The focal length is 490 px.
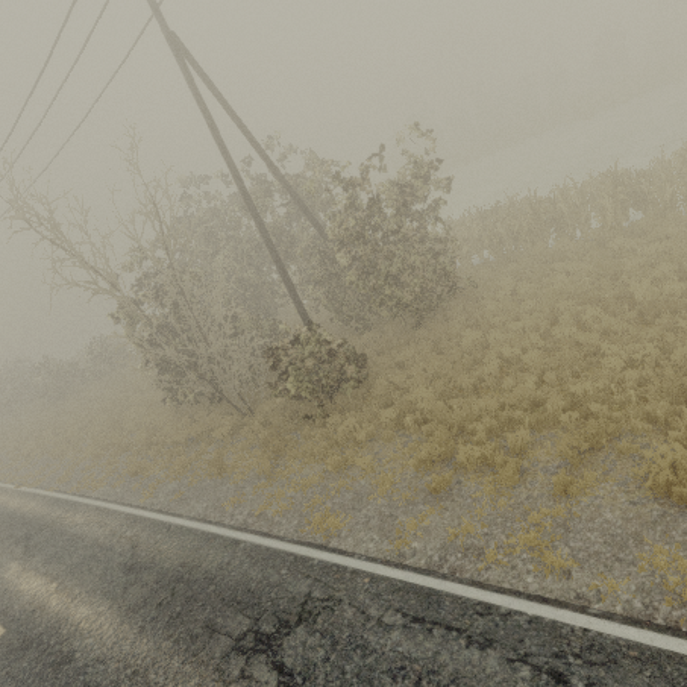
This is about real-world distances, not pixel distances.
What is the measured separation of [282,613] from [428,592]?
2.53 metres

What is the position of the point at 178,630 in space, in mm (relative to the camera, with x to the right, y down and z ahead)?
(-2865, 5057, 8633)

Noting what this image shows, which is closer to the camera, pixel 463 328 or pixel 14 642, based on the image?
pixel 14 642

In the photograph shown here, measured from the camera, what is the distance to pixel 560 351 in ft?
37.3

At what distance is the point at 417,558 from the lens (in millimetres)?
7669

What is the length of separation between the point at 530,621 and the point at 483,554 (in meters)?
1.43

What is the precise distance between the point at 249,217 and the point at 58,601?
14.9 m

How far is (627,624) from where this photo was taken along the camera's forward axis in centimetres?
518

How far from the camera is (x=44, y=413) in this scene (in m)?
31.3

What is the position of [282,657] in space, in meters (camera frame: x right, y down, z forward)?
(-0.86, 4.61, 7.03)

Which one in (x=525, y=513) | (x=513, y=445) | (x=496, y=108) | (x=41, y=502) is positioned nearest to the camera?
(x=525, y=513)

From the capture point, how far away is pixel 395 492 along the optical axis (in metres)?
9.44

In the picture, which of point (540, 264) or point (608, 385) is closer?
point (608, 385)

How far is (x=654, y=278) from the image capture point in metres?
11.9

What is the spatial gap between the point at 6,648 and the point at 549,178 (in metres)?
30.4

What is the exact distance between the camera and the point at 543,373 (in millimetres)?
10718

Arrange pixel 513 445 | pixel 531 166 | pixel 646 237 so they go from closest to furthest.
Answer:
pixel 513 445 → pixel 646 237 → pixel 531 166

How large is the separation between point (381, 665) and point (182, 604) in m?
4.68

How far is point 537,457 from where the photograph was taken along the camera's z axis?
8.38 meters

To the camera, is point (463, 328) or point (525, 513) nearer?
point (525, 513)

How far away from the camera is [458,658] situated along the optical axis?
226 inches

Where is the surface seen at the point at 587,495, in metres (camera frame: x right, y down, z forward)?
(3.81, 2.36, 7.11)

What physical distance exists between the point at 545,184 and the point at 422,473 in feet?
77.1
